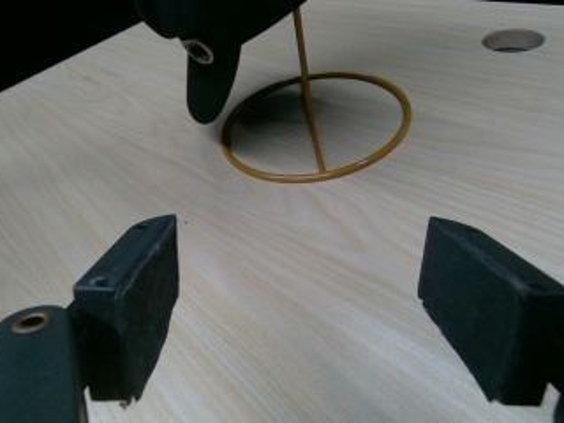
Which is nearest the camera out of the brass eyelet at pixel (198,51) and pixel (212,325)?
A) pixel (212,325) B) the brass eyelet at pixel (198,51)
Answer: A) pixel (212,325)
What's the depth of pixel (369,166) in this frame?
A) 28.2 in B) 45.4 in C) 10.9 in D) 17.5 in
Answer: C) 10.9 in
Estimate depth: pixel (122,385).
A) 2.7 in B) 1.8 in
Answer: A) 2.7 in
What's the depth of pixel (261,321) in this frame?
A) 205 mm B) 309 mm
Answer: A) 205 mm
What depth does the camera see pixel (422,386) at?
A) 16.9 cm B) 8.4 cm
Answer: A) 16.9 cm
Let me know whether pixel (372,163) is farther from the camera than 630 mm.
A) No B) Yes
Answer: A) No
